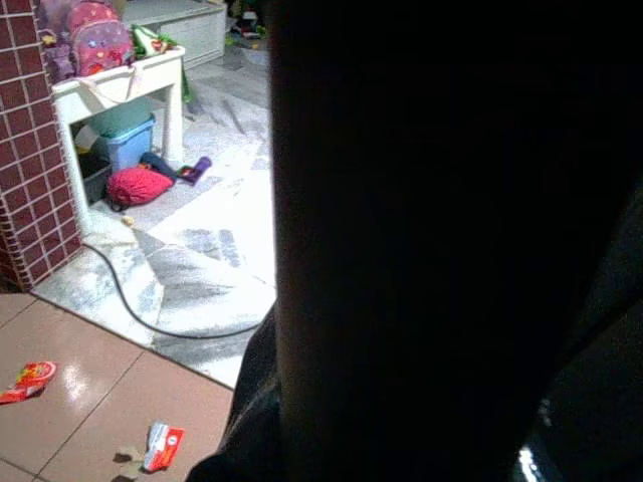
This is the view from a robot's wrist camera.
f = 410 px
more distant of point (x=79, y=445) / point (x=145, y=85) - Point (x=145, y=85)
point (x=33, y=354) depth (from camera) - 83 cm
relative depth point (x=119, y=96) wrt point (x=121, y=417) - 24 cm
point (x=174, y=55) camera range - 115 cm
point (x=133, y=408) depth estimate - 80 cm
